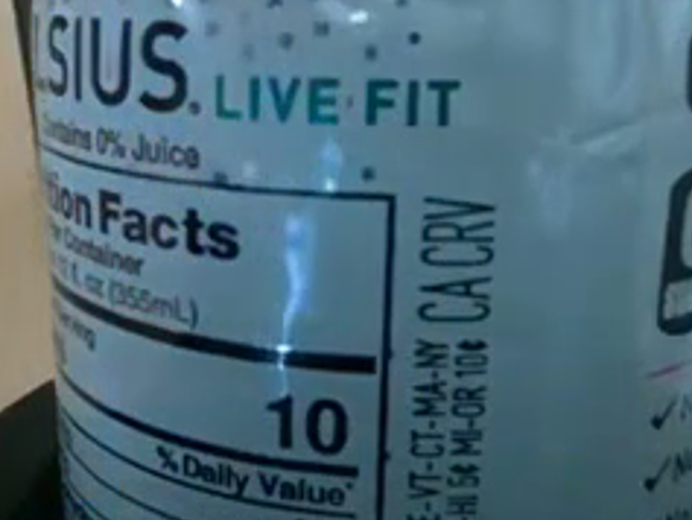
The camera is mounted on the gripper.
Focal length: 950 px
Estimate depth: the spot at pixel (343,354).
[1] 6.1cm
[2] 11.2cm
1
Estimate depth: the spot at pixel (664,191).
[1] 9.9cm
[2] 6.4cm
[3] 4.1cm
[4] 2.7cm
2
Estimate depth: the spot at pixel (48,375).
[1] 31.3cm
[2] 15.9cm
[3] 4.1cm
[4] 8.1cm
1
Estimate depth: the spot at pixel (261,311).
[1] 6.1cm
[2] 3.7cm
1
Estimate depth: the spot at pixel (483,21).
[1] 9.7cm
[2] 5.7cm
2
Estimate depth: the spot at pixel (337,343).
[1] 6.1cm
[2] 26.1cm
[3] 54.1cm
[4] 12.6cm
1
